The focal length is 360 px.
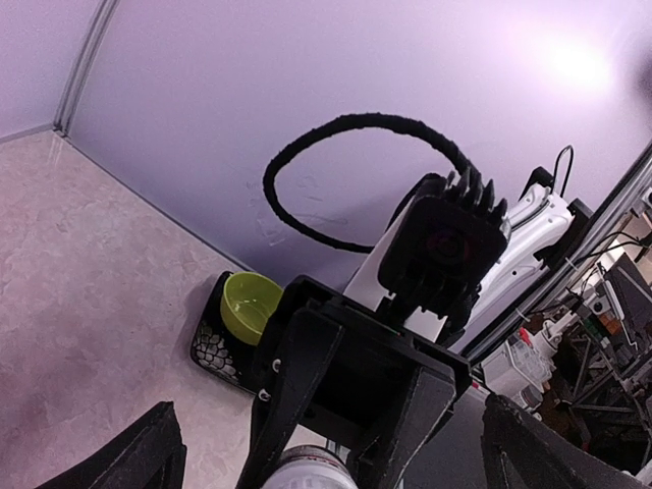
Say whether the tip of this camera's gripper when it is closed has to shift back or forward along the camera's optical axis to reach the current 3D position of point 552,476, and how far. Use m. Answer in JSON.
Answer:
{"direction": "back", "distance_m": 0.039}

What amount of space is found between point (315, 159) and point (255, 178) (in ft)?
0.378

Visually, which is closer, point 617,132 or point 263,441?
point 263,441

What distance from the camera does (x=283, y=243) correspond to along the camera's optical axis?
2.222ft

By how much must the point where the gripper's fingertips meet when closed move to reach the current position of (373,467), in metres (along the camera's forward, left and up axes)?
(0.017, -0.015, -0.028)

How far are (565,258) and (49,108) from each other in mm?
1078

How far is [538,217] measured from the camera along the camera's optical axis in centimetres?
36.0

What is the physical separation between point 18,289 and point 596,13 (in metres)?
0.961

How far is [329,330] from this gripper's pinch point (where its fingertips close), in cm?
5.0

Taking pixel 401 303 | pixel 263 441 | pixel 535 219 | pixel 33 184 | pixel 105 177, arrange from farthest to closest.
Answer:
pixel 105 177 > pixel 33 184 > pixel 535 219 > pixel 401 303 > pixel 263 441

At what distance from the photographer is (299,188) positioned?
0.630 m

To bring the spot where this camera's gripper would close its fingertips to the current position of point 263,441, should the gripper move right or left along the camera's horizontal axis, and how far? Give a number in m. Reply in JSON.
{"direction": "left", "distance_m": 0.022}

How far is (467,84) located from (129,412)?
0.647m

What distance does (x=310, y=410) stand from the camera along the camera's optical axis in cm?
16.3

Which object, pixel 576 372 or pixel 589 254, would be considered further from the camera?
pixel 576 372

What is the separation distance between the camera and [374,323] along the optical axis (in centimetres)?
16.0

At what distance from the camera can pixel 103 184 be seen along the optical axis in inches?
21.13

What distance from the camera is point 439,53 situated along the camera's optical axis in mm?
504

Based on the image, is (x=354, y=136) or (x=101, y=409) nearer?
(x=101, y=409)

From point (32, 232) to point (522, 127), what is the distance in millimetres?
771

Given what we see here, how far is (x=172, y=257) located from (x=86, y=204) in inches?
6.70

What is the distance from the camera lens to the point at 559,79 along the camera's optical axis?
1.593ft

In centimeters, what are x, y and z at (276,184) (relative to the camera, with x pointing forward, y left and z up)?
(63.1, 9.0, 10.7)

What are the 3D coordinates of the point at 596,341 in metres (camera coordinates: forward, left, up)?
(2.842, -2.721, -0.977)

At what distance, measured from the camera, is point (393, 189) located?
609mm

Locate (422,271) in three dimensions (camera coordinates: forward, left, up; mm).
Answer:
(126, -34, -9)

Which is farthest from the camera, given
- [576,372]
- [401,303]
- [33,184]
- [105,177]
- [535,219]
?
[576,372]
